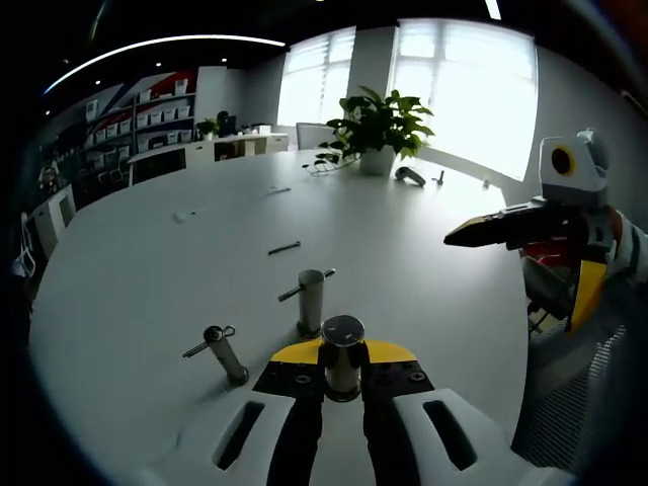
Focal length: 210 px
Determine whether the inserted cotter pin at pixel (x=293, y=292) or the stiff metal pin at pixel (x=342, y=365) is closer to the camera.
stiff metal pin
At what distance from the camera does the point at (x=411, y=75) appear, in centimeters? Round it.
185
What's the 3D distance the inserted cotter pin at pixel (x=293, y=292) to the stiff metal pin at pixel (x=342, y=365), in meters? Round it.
0.07
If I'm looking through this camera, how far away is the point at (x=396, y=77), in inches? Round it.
78
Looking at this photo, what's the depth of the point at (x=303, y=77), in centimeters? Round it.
293
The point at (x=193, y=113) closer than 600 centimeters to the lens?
Yes
